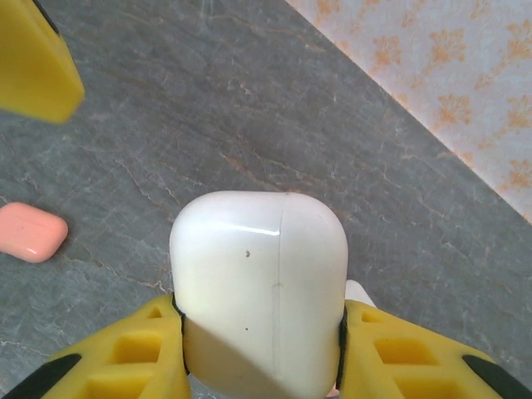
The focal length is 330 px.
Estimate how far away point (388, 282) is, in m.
0.372
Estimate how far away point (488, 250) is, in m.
0.435
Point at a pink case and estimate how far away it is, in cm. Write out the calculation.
Pixel: (32, 233)
Edge pixels: (20, 257), (38, 208)
Apparent span = √((38 − 20)² + (257 − 208)²) = 52 px
Physical span ≈ 4.5 cm
Depth = focal length × physical span ÷ apparent span = 330 × 4.5 ÷ 52 = 28.6 cm
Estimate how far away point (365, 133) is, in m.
0.480
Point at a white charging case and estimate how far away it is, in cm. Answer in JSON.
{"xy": [259, 258], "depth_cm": 7.2}
